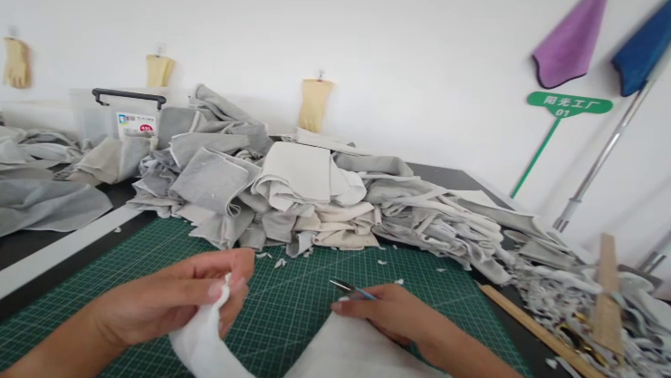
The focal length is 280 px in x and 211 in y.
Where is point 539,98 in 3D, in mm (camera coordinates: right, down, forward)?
(847, -510, 1189)

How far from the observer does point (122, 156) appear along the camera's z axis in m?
0.640

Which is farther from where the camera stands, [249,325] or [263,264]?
[263,264]

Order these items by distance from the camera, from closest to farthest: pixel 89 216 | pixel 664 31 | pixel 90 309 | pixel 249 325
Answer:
pixel 90 309 < pixel 249 325 < pixel 89 216 < pixel 664 31

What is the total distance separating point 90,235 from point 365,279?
494 mm

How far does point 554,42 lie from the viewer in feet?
3.349

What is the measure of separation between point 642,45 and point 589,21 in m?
0.239

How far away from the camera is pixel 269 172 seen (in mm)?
527

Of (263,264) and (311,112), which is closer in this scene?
(263,264)

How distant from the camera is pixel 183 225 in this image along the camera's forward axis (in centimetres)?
55.3

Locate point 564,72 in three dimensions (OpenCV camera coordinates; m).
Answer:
(0.863, -0.595, 1.064)

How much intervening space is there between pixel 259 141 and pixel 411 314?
22.14 inches

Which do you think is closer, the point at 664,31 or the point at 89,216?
the point at 89,216

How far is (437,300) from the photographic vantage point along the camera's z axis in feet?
1.662

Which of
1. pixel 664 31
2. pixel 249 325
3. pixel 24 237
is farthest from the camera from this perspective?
pixel 664 31

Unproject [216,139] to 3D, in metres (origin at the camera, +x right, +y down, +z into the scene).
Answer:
(-0.278, -0.154, 0.603)

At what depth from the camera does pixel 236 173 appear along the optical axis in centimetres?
51.4

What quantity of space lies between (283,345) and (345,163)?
464 mm

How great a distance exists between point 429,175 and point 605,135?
31.21 inches

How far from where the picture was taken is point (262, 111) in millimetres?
1263

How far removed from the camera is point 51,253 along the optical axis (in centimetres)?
42.3

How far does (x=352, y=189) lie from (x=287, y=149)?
18.8 cm

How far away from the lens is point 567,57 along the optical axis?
1040mm
